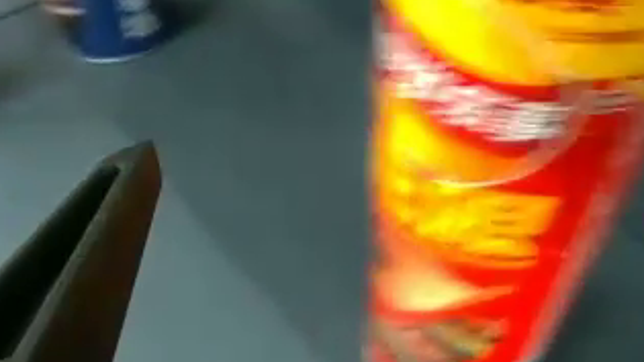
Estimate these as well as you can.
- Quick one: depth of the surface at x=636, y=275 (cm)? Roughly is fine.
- 29 centimetres.
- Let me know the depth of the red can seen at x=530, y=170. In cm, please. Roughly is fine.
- 14 centimetres.
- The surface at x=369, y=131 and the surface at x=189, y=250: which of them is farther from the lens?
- The surface at x=369, y=131.
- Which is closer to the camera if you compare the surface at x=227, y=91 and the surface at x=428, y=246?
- The surface at x=428, y=246.
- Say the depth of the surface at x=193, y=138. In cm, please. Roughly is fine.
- 36 centimetres.
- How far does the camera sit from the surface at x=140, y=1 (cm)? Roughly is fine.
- 37 centimetres.
